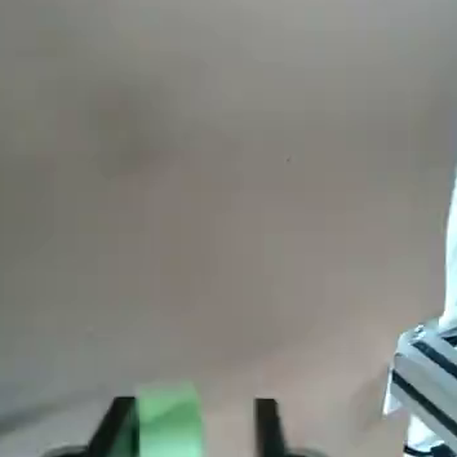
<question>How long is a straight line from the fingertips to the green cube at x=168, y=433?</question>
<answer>0.010 meters.</answer>
